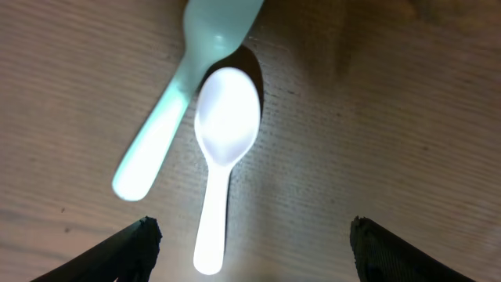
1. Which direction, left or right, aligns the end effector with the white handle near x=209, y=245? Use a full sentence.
The white handle near x=209, y=245 is positioned to the gripper's left.
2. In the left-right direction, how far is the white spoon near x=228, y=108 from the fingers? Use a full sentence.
The side-to-side move that centers the gripper on the white spoon near x=228, y=108 is 0.01 m to the left.
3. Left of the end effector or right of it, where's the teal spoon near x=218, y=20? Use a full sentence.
The teal spoon near x=218, y=20 lies to the gripper's left.
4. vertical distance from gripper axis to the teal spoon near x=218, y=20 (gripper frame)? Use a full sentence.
In the tool frame, the up-or-down offset from the tool line to the teal spoon near x=218, y=20 is 0.07 m up.
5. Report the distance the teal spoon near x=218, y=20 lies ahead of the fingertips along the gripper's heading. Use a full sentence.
For the fingertips to be even with the teal spoon near x=218, y=20, the arm must advance 0.04 m.
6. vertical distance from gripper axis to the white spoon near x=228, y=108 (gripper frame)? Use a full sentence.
In the gripper's frame, the white spoon near x=228, y=108 sits relative to its pointing line, up or down, at 0.03 m up.
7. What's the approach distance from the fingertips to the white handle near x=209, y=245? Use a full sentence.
The forward offset of the white handle near x=209, y=245 from the gripper's fingertips along the gripper's pointing direction is 0.06 m.
